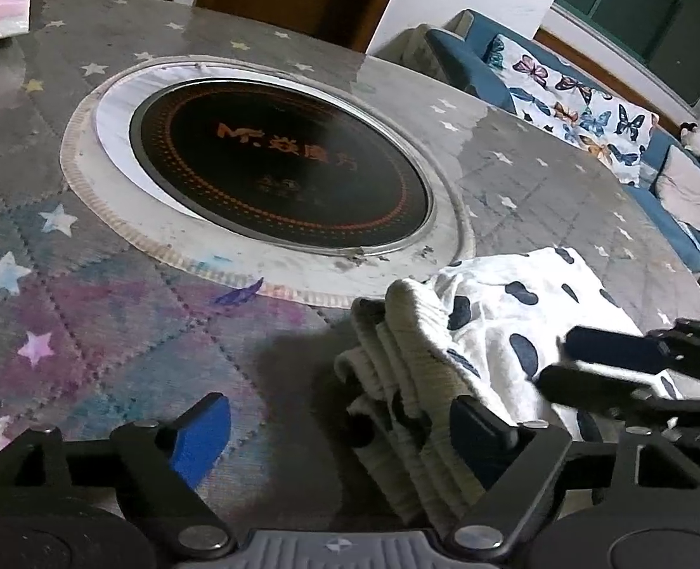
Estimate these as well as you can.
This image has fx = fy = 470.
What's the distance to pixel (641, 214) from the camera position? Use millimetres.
Around 648 millimetres
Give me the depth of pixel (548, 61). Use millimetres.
Around 2015 millimetres
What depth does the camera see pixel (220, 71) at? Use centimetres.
Around 39.9 centimetres
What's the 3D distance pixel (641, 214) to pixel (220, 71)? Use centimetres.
Around 64.7 centimetres
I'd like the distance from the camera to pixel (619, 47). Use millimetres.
Around 2594 millimetres
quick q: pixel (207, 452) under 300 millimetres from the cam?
Yes
